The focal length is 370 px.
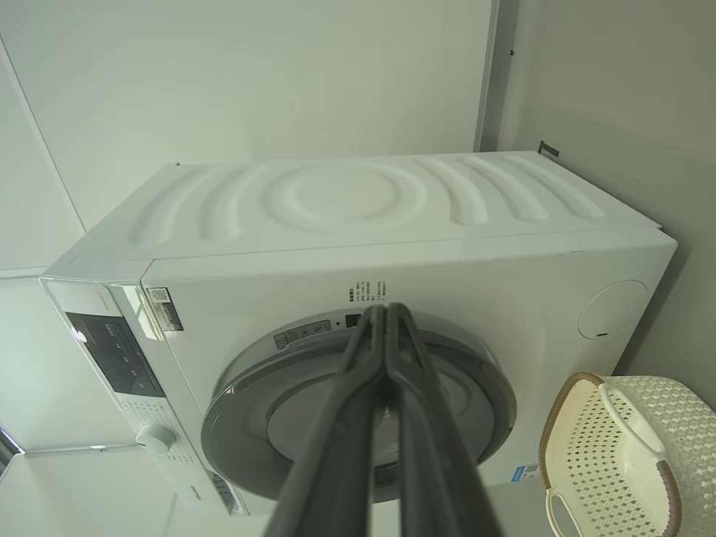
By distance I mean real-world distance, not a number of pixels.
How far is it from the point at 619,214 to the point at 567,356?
0.23m

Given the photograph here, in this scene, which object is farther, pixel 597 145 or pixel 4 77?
pixel 4 77

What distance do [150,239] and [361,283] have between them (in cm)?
27.3

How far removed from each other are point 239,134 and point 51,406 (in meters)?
1.17

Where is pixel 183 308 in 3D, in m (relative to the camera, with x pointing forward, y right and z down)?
(0.439, -0.200, 0.046)

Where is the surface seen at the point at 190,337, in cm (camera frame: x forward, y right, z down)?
(46.3, -20.3, 8.4)

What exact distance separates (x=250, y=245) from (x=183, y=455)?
0.37m

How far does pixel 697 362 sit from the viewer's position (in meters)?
0.45

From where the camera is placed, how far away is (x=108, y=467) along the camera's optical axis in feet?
4.39

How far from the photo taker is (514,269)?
1.464 feet

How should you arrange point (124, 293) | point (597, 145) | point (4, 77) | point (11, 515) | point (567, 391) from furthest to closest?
point (11, 515), point (4, 77), point (597, 145), point (567, 391), point (124, 293)

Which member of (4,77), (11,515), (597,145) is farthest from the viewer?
(11,515)

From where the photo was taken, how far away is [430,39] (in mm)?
861

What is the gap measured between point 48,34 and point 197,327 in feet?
2.74

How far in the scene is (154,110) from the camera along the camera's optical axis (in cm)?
90.9

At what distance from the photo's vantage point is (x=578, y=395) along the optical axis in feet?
1.80

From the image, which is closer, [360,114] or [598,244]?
[598,244]

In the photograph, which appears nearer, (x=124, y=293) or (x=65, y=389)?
(x=124, y=293)

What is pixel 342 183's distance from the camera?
2.069ft

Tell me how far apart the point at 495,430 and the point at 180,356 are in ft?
1.53

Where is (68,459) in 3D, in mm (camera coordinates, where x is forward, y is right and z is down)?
(1370, -1041, 687)

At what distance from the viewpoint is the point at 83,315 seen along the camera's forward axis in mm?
440

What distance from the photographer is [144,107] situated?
90.3 centimetres
